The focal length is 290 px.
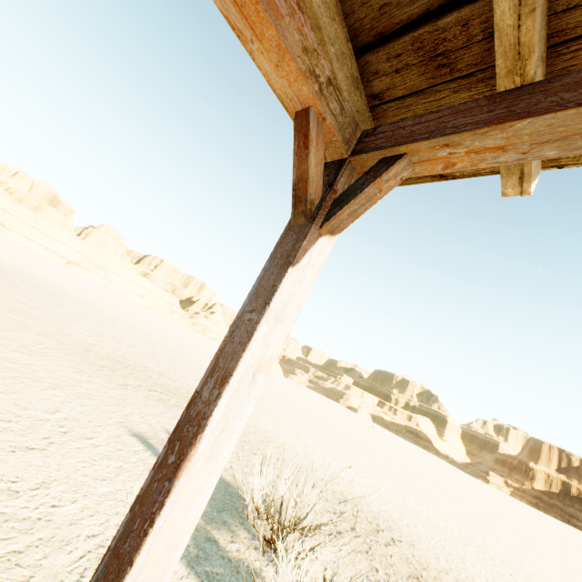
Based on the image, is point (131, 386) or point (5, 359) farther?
point (131, 386)

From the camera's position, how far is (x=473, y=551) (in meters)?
8.35

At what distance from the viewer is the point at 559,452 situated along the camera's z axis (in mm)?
66312

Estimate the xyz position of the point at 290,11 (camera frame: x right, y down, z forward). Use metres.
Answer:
(0.00, -1.01, 1.05)

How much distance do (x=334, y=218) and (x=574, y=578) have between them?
19.7 meters

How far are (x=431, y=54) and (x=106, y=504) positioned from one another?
4533 mm

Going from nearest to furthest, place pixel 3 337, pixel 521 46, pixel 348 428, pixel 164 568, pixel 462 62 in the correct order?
pixel 521 46 → pixel 164 568 → pixel 462 62 → pixel 3 337 → pixel 348 428

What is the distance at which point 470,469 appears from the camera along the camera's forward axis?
71000 millimetres

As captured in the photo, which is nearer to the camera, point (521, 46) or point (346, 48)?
point (521, 46)

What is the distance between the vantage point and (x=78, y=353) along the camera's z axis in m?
7.93

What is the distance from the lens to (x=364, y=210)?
1316mm

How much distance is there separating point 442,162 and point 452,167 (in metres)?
0.05

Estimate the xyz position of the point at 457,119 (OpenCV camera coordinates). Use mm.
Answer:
(617, -633, 1075)

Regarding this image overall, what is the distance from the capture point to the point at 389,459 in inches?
801

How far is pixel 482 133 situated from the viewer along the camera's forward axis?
39.4 inches

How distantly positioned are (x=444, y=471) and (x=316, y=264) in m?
49.1

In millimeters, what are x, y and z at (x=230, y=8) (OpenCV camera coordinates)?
(-212, -989, 1020)

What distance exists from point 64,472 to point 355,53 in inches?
182

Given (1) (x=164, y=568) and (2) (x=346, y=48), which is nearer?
(1) (x=164, y=568)

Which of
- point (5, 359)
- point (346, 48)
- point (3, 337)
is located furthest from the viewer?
point (3, 337)

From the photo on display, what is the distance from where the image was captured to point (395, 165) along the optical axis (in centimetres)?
122

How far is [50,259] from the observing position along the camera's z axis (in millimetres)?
64562

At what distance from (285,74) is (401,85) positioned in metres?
0.58
